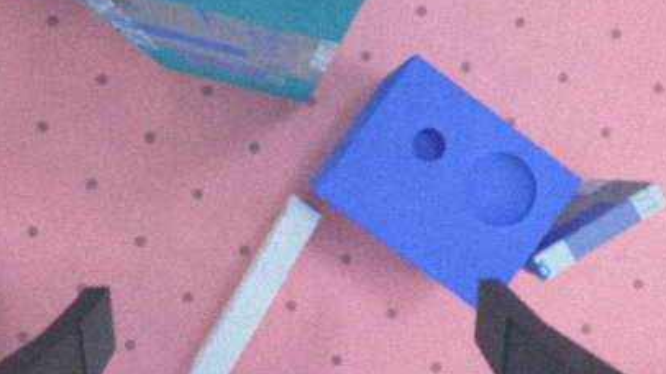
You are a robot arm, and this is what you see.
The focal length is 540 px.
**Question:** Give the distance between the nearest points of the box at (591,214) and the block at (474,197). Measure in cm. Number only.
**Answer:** 0.7

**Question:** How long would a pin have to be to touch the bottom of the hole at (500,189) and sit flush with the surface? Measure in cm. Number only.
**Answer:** 0.4

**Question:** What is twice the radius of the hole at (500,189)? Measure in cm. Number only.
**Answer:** 2.8

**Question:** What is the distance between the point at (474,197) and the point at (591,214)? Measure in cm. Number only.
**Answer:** 5.6

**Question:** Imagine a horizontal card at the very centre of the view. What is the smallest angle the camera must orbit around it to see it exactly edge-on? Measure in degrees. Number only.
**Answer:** 83

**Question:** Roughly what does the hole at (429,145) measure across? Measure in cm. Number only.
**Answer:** 1.3

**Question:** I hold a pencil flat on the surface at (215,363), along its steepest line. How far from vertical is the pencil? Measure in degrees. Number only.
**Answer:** 90

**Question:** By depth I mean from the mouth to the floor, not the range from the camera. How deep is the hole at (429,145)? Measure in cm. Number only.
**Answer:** 0.8

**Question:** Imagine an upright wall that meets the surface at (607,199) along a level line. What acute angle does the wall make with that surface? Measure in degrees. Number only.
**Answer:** 0

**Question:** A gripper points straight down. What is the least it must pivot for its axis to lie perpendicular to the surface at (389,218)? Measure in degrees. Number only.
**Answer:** 0

